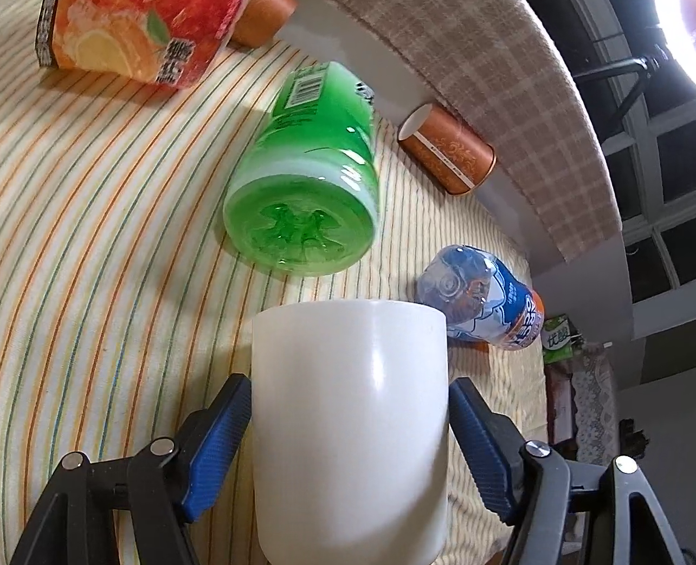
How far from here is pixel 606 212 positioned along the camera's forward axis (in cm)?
38.5

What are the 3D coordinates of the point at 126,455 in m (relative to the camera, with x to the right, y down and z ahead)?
(-0.079, 0.061, 0.088)

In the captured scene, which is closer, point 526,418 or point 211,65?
point 211,65

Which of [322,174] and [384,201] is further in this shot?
[384,201]

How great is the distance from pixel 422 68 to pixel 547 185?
9.08 inches

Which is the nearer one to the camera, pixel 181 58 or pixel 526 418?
pixel 181 58

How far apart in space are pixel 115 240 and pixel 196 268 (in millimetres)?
38

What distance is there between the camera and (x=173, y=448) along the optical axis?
2.71 inches

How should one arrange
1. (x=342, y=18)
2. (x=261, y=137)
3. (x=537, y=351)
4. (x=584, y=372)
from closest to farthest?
(x=261, y=137) → (x=342, y=18) → (x=537, y=351) → (x=584, y=372)

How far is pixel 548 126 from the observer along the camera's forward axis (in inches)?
11.36

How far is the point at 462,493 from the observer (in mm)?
206

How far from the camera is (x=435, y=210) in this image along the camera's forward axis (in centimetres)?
31.3

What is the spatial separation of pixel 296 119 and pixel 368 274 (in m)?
0.108

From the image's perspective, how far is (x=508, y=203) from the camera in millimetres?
411

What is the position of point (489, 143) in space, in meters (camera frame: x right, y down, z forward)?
(0.157, -0.156, 0.325)

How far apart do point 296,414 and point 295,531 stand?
0.037 m

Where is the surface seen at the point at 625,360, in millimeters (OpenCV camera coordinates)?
(1169, 312, 1012)

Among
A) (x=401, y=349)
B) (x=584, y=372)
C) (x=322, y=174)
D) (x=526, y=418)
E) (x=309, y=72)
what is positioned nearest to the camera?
(x=401, y=349)

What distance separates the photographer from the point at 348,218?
12.8cm

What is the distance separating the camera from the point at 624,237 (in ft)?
4.885

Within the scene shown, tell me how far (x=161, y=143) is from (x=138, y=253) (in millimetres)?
61

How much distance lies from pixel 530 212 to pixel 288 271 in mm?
394

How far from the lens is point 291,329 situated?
0.301ft
